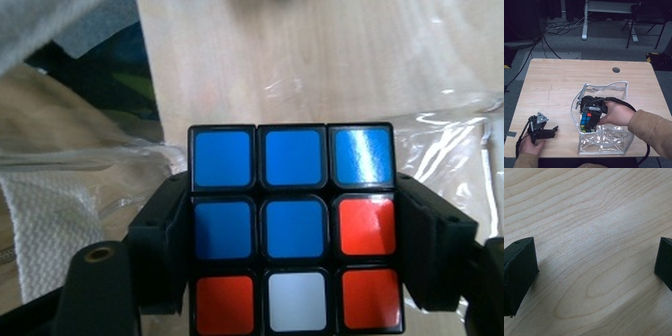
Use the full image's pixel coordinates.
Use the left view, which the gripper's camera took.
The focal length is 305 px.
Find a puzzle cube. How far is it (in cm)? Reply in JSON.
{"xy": [290, 227], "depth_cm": 8.6}
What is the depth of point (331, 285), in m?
0.08
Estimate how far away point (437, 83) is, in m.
0.23
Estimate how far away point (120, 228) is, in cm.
25.5
